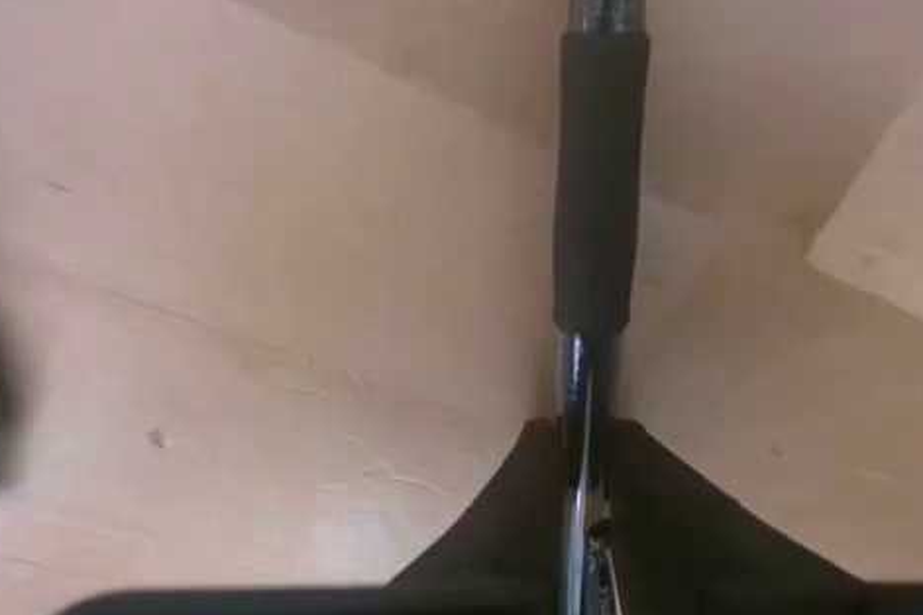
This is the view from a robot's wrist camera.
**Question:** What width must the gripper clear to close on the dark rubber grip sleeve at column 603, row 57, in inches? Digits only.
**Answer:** 0.4

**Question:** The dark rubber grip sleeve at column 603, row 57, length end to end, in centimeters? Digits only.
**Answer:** 4.0

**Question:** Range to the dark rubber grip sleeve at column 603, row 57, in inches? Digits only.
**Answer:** 3.2

